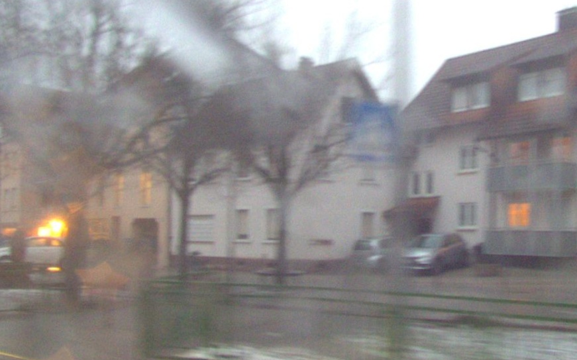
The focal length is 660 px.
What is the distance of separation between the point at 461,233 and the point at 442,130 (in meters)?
24.4

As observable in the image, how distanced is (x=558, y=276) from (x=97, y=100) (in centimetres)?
1846

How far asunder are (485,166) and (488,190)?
190cm

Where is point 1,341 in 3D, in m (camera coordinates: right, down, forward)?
(-3.95, 2.19, 9.36)

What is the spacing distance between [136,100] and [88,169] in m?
2.01

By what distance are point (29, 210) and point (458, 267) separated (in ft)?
111

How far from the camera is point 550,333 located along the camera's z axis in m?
9.21

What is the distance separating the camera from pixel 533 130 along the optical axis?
26757mm

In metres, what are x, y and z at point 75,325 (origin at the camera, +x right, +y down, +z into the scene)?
(-3.47, 2.35, 11.00)

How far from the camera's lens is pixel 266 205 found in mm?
31172

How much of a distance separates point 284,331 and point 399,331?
174cm

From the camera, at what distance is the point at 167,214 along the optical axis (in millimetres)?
36569

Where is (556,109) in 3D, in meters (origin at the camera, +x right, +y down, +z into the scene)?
(11.20, -2.87, 27.09)

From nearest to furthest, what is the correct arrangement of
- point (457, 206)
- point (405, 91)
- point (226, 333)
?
point (405, 91) < point (226, 333) < point (457, 206)

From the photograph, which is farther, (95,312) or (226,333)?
(95,312)

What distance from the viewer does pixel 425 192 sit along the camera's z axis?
110 ft

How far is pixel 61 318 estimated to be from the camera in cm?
1193

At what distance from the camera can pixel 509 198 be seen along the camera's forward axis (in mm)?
27834

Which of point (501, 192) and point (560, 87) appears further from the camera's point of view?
point (501, 192)

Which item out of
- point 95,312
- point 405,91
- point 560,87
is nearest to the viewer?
point 405,91

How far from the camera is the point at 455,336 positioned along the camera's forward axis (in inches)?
355

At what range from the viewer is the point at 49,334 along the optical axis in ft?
33.0

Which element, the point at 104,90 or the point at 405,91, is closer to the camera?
the point at 405,91
